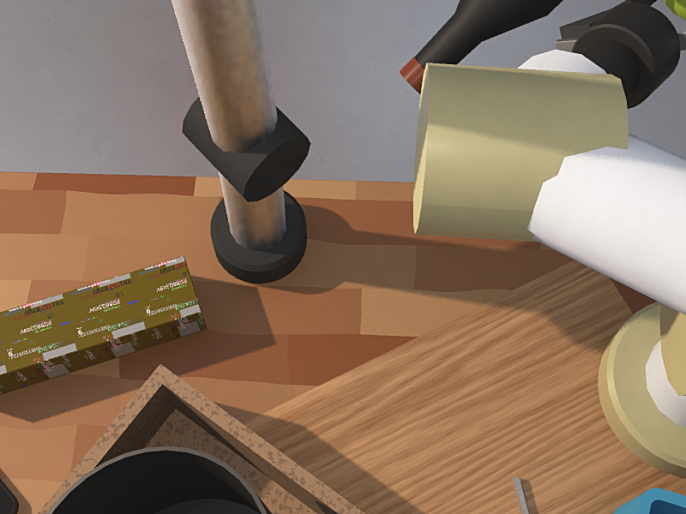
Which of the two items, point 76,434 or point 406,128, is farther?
point 406,128

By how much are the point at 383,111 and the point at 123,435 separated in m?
0.961

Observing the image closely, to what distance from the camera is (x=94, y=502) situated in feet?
2.331

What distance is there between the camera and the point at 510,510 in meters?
0.780

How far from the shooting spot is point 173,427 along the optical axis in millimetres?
795

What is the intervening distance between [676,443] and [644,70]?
27.5 centimetres

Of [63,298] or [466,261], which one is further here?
[466,261]

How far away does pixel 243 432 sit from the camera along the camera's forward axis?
2.371 feet

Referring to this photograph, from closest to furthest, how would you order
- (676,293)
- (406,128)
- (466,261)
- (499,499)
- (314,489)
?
(676,293) < (314,489) < (499,499) < (466,261) < (406,128)

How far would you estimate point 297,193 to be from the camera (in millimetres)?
877

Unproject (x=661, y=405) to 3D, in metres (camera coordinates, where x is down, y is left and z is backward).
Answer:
(0.110, -0.235, -0.768)

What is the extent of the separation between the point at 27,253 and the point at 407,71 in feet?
1.131

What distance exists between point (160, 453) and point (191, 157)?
91.8cm

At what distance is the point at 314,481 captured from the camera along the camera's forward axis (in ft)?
2.332

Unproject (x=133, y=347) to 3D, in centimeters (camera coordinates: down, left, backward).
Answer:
(7.0, 16.3, -81.0)

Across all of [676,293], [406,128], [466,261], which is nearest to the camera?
[676,293]

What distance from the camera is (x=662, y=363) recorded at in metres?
0.748

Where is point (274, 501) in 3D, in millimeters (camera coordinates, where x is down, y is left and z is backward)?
(183, 51, -776)

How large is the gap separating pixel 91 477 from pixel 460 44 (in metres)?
0.435

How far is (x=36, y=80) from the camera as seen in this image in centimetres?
160.3

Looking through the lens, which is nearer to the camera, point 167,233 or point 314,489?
point 314,489

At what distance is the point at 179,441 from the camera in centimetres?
79.2

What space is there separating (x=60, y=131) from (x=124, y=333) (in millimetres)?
866
